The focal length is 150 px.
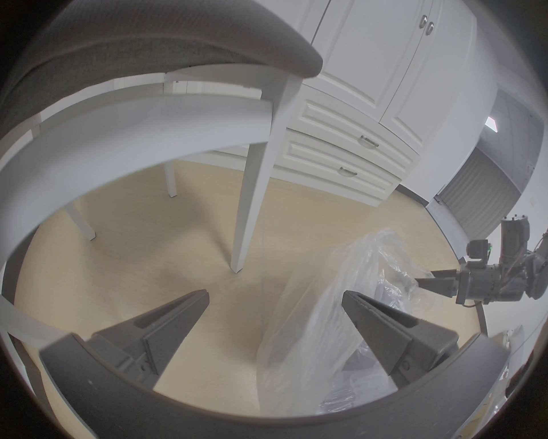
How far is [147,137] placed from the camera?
5.5 centimetres

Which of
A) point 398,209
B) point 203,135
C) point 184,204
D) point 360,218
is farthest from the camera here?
point 398,209

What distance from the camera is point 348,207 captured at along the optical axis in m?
0.78

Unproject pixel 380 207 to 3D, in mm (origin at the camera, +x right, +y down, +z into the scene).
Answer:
(787, -97, 947)

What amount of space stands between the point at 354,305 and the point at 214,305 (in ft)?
1.11

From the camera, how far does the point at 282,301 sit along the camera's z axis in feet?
1.14

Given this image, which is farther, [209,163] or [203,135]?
[209,163]

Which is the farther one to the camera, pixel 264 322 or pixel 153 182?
pixel 153 182

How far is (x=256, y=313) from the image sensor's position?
326 millimetres

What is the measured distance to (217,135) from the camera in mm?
92

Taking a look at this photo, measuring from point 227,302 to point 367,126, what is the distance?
817 mm

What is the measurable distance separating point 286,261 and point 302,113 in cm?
54.9

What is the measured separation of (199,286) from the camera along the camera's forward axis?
1.071 feet

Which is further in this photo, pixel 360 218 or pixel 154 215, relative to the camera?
pixel 360 218

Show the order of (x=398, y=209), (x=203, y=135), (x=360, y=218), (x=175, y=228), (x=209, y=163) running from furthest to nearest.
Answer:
(x=398, y=209) → (x=360, y=218) → (x=209, y=163) → (x=175, y=228) → (x=203, y=135)

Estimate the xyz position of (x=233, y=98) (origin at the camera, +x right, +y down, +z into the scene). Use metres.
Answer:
(-0.028, -0.084, 0.082)

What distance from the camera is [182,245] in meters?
0.38

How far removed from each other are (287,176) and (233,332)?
0.69 m

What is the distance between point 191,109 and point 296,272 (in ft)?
1.41

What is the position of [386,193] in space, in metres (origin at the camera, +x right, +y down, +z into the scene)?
(0.717, -0.173, 0.792)

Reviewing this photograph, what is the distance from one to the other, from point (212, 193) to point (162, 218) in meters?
0.21

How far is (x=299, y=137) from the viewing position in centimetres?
57.6

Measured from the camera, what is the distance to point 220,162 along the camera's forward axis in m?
0.67
